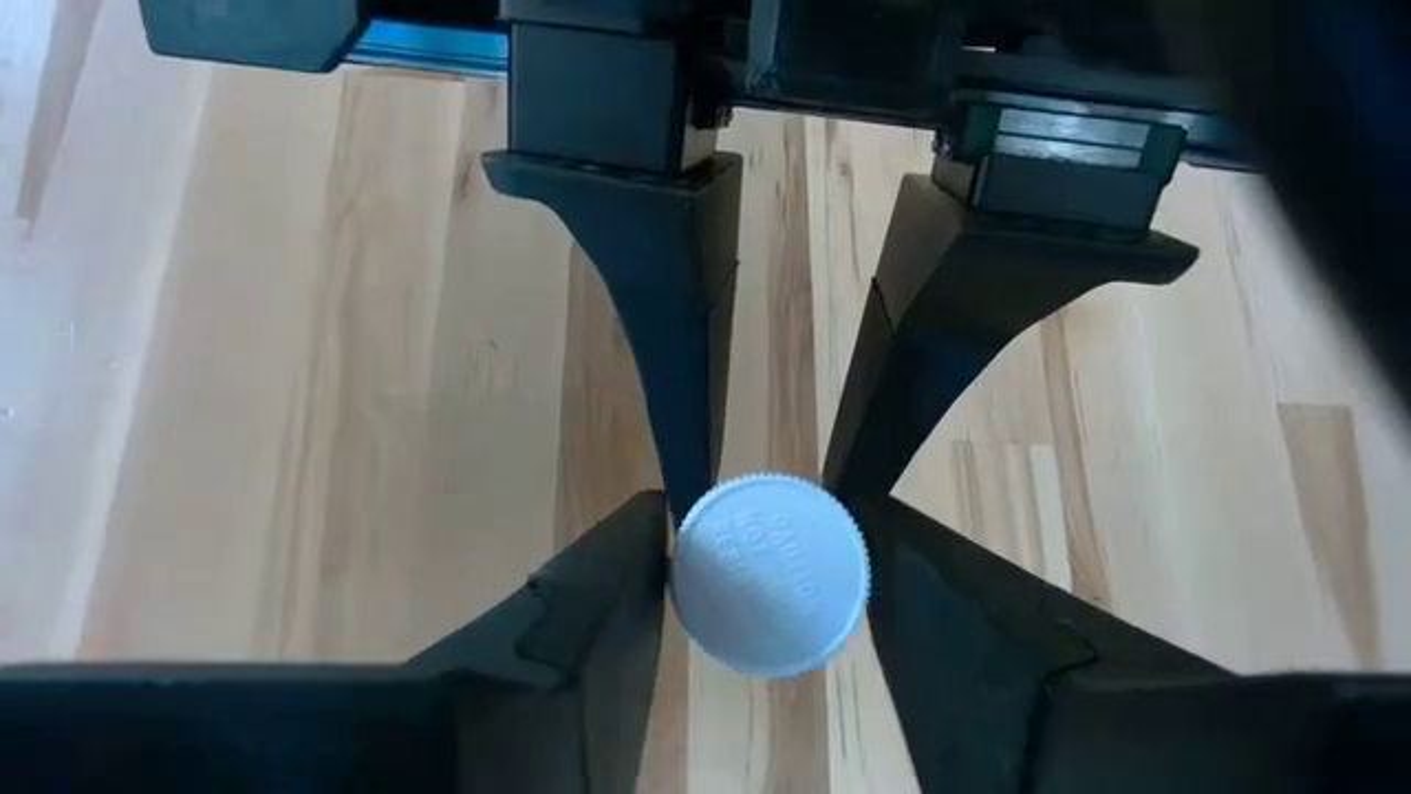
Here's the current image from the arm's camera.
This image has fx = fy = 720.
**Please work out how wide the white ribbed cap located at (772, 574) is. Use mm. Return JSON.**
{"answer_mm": 24}

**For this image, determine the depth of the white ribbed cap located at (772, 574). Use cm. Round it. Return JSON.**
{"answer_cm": 9}

